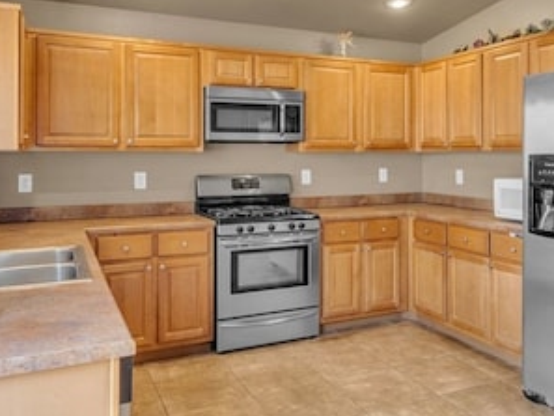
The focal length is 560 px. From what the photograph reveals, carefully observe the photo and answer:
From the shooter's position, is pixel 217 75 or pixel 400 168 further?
pixel 400 168

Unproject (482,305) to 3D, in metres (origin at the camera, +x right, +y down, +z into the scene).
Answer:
(1.38, 0.64, 3.73)

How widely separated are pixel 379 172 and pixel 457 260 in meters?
1.36

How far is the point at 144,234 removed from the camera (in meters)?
3.75

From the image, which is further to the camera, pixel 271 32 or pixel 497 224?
pixel 271 32

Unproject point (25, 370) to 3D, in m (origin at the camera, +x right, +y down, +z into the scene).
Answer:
(-0.58, 0.37, 1.39)

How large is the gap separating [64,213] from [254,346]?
164 centimetres

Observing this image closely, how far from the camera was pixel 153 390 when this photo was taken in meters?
3.43

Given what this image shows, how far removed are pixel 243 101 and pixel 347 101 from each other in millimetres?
927

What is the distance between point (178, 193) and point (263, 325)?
3.94ft

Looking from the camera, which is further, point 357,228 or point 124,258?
point 357,228

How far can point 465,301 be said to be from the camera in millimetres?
3884

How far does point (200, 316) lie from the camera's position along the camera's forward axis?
3932mm

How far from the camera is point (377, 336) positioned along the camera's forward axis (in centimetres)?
425

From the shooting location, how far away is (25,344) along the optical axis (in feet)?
4.81

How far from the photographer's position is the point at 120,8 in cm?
406

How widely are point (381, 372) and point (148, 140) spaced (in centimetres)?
220

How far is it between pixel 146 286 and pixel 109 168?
38.2 inches

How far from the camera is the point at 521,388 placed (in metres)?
3.27

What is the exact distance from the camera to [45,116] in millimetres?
3689

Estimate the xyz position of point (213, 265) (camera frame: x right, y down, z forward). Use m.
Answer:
(-0.42, 0.38, 3.93)

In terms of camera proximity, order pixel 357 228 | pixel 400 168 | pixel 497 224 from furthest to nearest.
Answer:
pixel 400 168, pixel 357 228, pixel 497 224

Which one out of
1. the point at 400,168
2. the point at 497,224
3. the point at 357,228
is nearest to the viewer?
the point at 497,224
